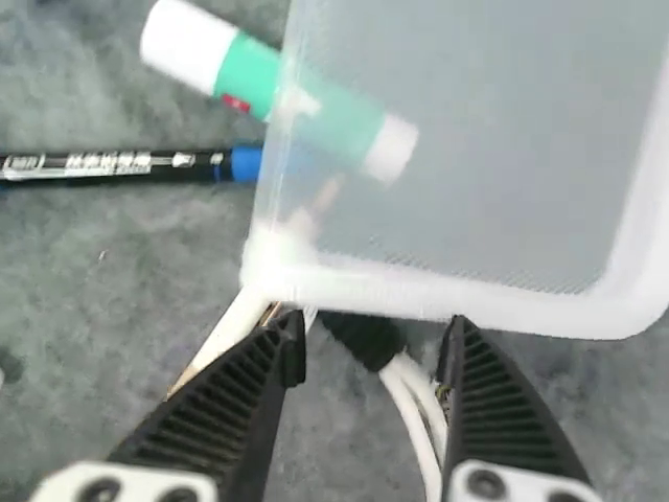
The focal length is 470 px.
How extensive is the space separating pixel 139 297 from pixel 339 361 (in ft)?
0.238

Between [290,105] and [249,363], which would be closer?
[249,363]

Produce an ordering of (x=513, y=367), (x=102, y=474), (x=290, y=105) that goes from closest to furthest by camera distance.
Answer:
(x=102, y=474) → (x=513, y=367) → (x=290, y=105)

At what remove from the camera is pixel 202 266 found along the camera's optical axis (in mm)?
161

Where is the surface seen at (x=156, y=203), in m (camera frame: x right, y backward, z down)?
(-0.062, -0.156, -0.016)

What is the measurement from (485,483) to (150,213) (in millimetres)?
129

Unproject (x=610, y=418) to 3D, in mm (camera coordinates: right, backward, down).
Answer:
(101, -179, 64)

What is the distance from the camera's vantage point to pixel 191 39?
5.04 inches

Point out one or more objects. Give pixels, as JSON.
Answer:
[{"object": "green glue stick", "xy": [278, 89]}]

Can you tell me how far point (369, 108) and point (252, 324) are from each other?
8.1cm

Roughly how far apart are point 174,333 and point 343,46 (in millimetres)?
111

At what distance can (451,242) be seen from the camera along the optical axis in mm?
161

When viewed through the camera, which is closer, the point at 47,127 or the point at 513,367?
the point at 513,367

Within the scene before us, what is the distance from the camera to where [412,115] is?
153 mm

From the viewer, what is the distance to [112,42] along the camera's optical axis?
0.479ft

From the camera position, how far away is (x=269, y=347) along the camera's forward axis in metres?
0.117

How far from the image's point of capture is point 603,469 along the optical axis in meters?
0.183

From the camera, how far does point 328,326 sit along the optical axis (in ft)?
0.519
